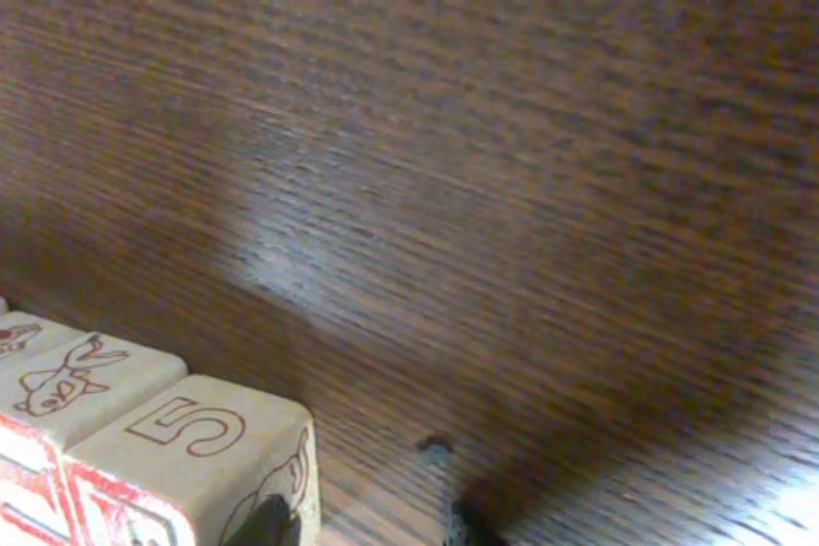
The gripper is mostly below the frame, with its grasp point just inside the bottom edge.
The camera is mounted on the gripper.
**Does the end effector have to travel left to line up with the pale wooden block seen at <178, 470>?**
yes

